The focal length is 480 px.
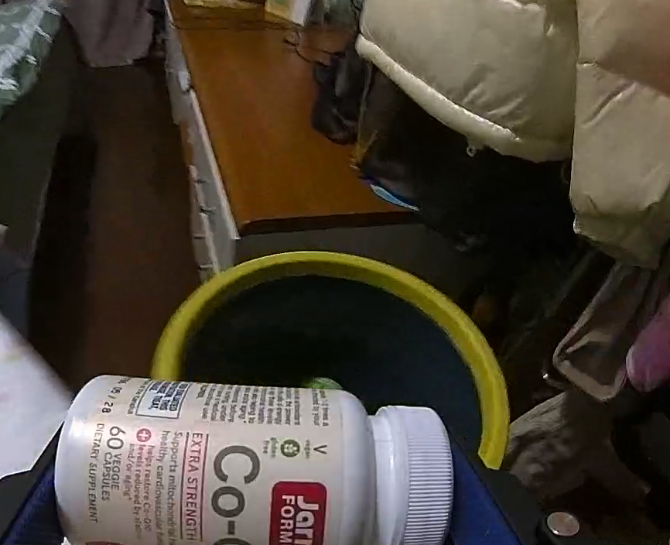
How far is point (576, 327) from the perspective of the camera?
0.395 metres

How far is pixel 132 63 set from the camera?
244.0 centimetres

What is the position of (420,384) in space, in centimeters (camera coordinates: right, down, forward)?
(7.3, 9.1, 38.4)

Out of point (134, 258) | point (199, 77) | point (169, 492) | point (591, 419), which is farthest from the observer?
point (134, 258)

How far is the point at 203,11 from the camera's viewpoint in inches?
55.34

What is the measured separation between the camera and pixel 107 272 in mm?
1299

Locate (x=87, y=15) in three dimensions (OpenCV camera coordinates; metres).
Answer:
(-1.301, -1.473, 2.115)

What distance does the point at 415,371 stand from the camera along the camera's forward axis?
1.276 ft

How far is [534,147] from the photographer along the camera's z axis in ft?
1.176

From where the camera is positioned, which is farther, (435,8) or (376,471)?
(435,8)

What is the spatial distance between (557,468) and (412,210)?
399 mm

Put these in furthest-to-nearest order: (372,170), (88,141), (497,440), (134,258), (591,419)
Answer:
(88,141)
(134,258)
(372,170)
(591,419)
(497,440)

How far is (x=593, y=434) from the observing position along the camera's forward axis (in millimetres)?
442

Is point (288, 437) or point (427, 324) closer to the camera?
point (288, 437)

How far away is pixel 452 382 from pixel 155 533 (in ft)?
1.000

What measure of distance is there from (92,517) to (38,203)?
1.239 metres

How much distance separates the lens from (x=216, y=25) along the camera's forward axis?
1280 mm

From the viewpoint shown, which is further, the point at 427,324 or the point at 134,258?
the point at 134,258

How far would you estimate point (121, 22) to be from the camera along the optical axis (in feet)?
7.304

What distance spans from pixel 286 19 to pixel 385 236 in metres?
1.079

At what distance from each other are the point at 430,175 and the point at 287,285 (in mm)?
285

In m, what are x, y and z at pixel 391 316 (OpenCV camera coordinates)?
(0.047, 0.035, 0.392)

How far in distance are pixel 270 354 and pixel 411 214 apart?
0.366 m
